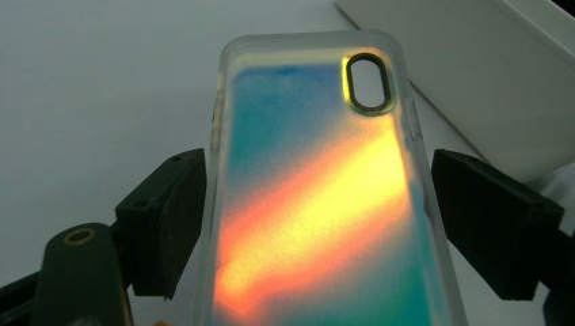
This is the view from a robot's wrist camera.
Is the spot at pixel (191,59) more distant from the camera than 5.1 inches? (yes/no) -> Yes.
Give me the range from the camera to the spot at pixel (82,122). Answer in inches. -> 6.2 inches.
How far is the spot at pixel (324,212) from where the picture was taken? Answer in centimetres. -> 8.3 centimetres.
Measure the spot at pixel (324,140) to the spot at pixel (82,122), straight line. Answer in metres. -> 0.141 metres.
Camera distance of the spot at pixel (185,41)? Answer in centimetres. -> 21.9 centimetres.
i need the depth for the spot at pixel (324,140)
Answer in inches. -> 3.5 inches.
